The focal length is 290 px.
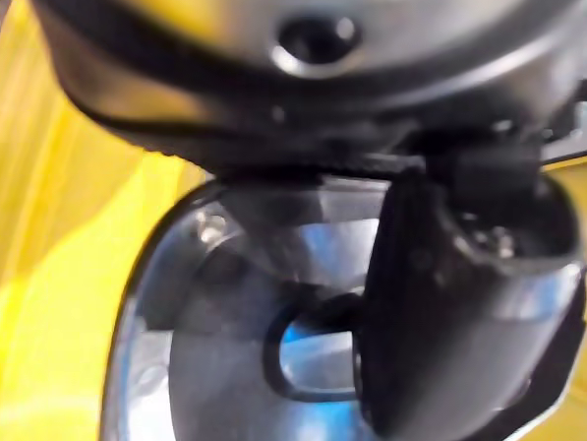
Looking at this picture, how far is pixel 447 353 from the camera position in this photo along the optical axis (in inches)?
2.06

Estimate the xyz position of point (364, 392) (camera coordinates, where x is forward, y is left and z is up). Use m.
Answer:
(0.071, -0.018, -0.044)

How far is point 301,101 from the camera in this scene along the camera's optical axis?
52mm

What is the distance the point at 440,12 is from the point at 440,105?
0.013 metres

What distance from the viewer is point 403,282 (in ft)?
0.191

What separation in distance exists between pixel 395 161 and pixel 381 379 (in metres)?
0.050

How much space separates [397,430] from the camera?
62 millimetres

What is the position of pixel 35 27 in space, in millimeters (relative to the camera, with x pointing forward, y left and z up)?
(193, 157, 118)

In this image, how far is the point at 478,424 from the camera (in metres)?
0.060

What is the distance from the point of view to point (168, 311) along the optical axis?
0.081m

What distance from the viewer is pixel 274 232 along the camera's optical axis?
8.6 cm

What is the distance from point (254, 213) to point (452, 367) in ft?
0.191

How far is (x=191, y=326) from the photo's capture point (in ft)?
0.279

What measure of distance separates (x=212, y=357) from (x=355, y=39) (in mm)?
86

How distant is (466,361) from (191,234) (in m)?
0.068

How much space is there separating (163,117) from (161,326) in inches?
2.16

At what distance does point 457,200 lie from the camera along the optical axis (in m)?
0.052

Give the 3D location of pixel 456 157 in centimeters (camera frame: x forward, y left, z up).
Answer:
(5.2, -3.0, 1.1)

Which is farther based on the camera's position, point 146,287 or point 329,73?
point 146,287

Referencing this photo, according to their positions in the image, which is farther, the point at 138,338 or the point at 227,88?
the point at 138,338
